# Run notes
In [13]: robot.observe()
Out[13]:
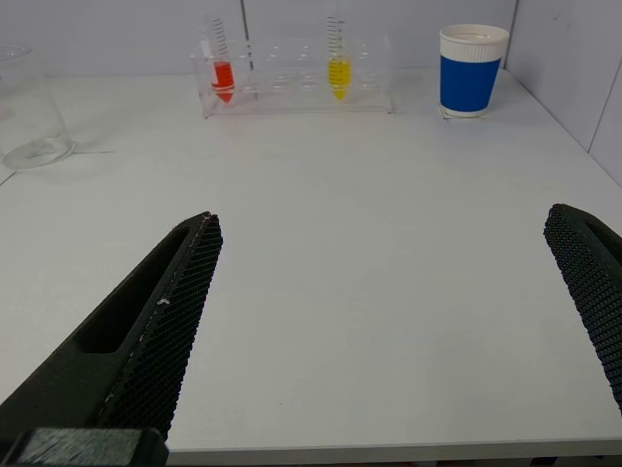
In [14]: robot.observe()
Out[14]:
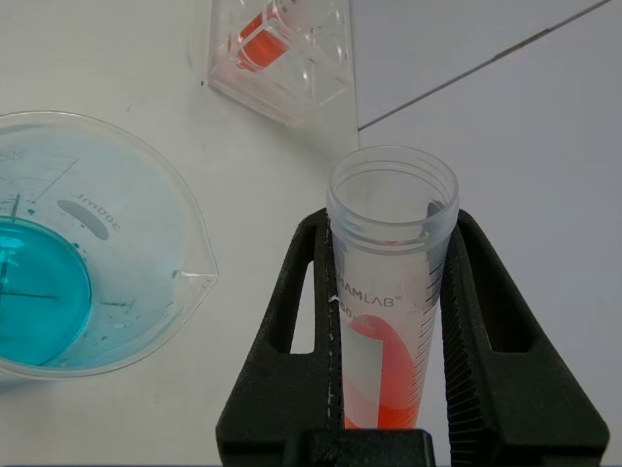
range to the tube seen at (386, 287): 11.1 centimeters.
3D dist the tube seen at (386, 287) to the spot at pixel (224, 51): 27.9 centimeters.
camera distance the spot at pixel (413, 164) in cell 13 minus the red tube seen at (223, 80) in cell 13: -10.7 centimeters.
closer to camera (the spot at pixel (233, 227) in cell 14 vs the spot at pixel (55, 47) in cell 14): The spot at pixel (55, 47) in cell 14.
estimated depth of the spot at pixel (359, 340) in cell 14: 12.5 centimeters.
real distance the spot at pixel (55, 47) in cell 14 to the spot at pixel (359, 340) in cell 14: 23.8 centimeters.
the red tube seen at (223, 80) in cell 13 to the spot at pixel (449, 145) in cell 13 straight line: 28.2 centimeters.
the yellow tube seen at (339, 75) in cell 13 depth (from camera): 52.2 centimeters.
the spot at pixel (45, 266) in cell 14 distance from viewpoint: 21.3 centimeters.
